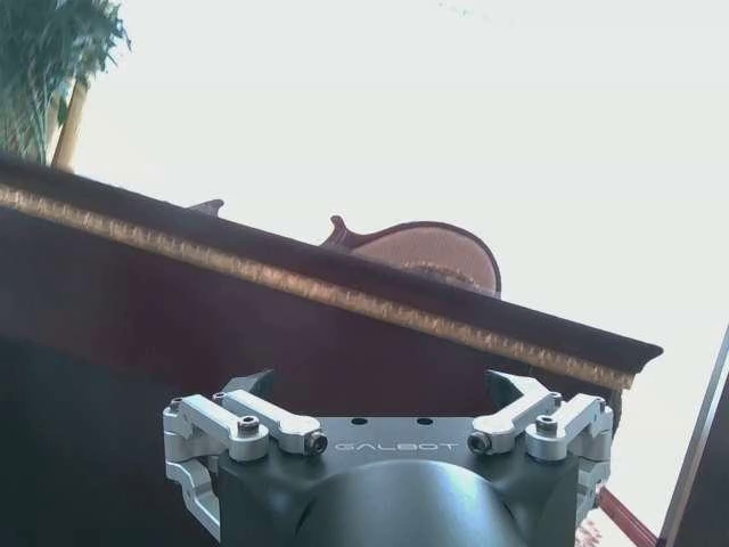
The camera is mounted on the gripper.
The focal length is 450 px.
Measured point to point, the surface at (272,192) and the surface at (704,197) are 6 feet apart.
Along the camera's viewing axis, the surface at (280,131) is 7 feet out.
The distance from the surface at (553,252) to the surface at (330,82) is 4 feet.
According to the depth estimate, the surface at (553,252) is 6 feet from the camera.
